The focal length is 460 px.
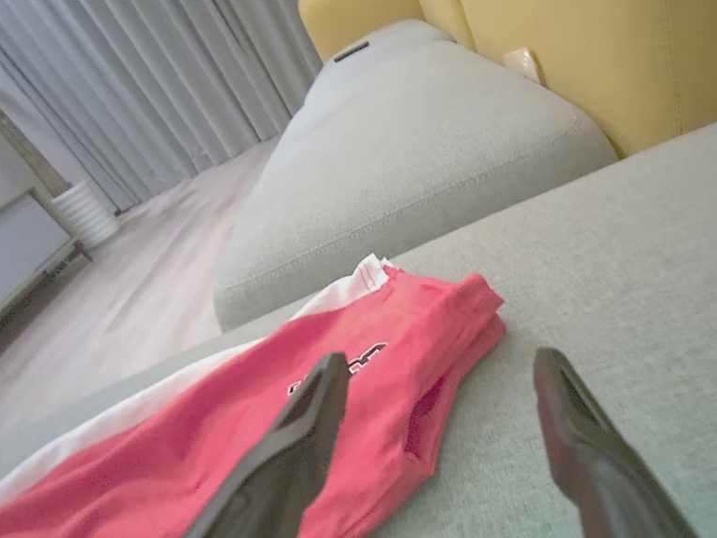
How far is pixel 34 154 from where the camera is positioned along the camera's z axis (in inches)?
127.51

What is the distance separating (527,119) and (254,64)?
11.004 feet

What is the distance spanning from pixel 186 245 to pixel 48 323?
29.44 inches

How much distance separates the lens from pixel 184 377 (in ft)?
0.909

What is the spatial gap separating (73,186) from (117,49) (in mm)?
975

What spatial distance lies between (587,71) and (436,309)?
1.742 ft

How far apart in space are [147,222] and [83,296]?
93.0cm

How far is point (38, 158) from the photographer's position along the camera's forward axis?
325.7cm

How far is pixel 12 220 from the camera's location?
268.0 centimetres

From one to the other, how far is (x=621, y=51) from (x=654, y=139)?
10.0cm

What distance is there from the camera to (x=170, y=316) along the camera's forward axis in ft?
5.419

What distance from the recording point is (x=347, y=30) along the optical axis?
2658mm

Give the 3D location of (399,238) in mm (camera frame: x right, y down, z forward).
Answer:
(51, -37, 569)

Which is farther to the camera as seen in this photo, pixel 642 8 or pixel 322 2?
pixel 322 2

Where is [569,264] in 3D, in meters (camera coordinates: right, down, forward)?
(0.120, -0.004, 0.251)

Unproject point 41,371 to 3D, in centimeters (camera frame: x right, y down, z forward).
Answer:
(-115.3, 38.2, 182.8)

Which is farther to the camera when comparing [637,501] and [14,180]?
[14,180]

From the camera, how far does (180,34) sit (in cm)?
346.2

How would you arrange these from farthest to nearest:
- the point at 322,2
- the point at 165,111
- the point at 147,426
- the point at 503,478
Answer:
the point at 165,111 → the point at 322,2 → the point at 147,426 → the point at 503,478

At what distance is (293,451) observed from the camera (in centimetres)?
7.8

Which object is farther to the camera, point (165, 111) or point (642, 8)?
point (165, 111)

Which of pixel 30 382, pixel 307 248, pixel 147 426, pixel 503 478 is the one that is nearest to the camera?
pixel 503 478

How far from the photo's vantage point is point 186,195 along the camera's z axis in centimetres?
339.7
